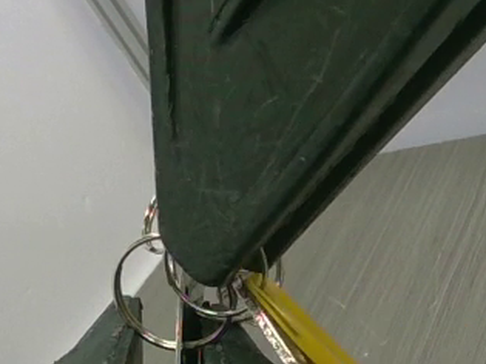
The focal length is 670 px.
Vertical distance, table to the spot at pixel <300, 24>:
346 mm
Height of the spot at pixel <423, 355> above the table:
0 mm
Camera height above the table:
369 mm
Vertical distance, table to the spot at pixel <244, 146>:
336 mm
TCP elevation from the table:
296 mm
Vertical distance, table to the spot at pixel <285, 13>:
348 mm
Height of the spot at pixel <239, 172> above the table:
333 mm
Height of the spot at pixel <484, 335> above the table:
0 mm
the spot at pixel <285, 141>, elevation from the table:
335 mm
